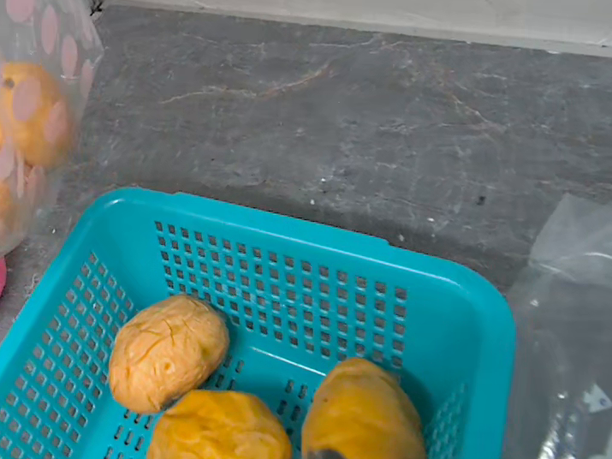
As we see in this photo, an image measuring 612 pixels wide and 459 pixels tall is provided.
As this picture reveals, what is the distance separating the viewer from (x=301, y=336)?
425 millimetres

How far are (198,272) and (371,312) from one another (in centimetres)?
11.7

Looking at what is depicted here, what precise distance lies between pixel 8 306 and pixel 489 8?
1.710ft

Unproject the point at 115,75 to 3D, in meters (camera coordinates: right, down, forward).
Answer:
(-0.223, -0.172, 0.662)

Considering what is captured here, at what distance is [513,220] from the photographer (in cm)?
50.3

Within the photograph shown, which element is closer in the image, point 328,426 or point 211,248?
point 328,426

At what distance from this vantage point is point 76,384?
15.46 inches

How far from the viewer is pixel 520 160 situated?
53.5 cm

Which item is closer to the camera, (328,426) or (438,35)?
(328,426)

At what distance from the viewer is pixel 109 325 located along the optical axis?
420 millimetres

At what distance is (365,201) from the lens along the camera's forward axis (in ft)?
1.718

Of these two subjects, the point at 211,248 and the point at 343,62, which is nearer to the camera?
the point at 211,248

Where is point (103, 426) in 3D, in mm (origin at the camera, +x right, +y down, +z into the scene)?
(-144, 135, 416)

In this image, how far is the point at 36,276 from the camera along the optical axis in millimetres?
497

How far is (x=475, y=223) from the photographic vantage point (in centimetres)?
50.4

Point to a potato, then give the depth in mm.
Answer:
(364, 432), 353 mm

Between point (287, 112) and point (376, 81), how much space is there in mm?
87

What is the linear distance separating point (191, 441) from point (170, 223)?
132 mm
